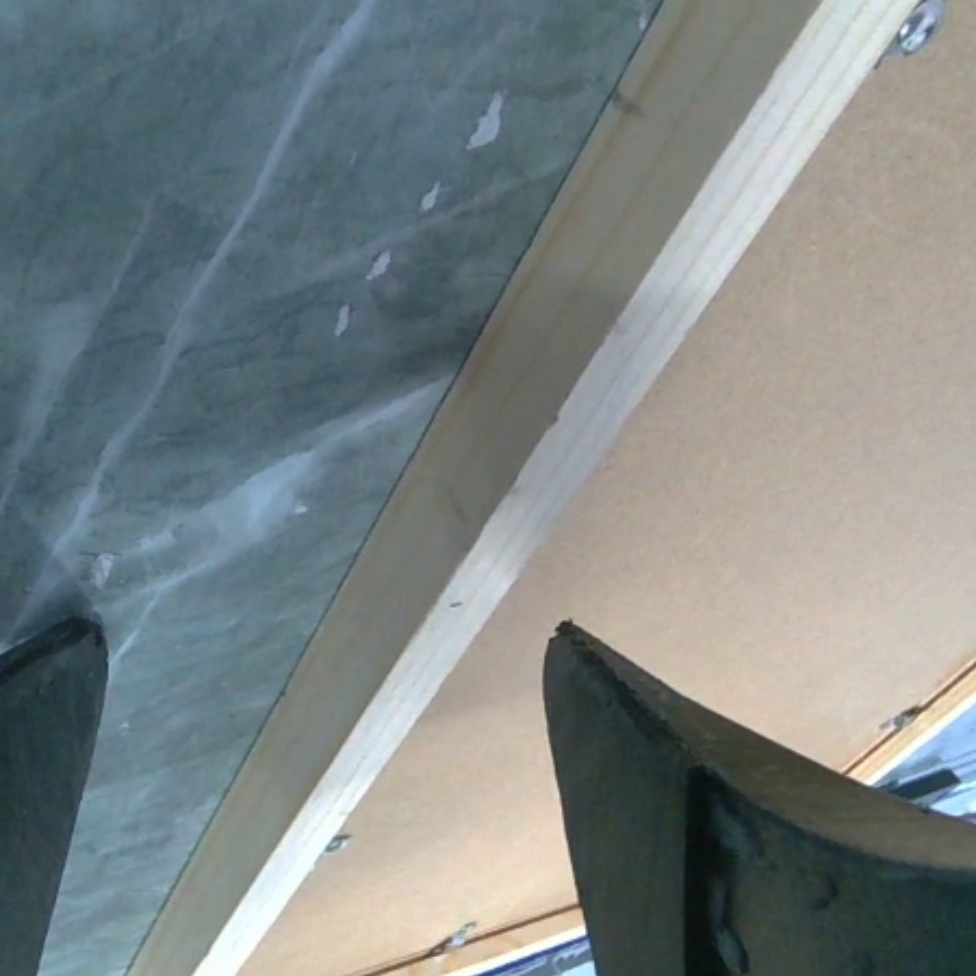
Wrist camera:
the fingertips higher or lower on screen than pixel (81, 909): Higher
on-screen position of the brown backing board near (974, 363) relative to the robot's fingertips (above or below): Above
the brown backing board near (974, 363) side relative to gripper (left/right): Right
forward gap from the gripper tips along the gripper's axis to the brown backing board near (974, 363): 68 mm
